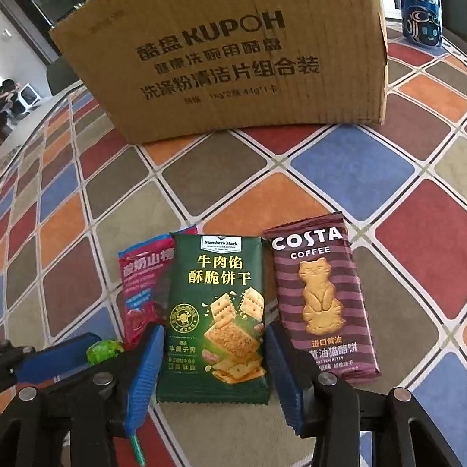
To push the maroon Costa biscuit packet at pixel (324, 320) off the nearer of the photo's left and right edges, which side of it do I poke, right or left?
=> left
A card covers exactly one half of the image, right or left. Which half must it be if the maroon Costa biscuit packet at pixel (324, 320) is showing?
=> left
